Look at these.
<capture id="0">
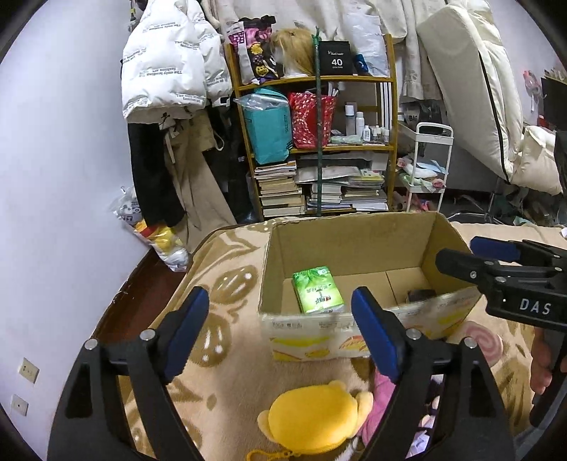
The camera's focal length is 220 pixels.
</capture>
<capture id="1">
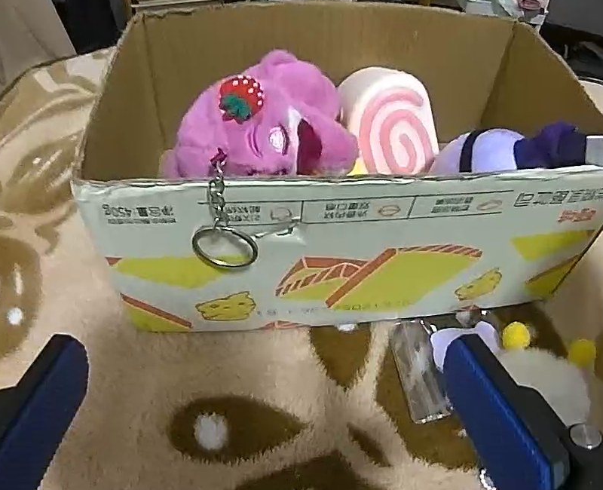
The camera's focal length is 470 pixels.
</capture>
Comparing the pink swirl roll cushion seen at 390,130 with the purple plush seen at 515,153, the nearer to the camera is the purple plush.
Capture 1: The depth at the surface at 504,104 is 284 mm.
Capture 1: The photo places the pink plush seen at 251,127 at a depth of 155 mm.
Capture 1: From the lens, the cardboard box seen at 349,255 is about 186 mm away.
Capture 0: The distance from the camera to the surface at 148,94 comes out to 426 mm.
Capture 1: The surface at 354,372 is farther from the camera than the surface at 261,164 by 73 mm.
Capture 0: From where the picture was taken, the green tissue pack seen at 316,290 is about 272 mm away.
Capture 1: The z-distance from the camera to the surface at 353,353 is 234 mm.
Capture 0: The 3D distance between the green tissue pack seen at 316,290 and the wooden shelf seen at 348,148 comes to 791 mm.
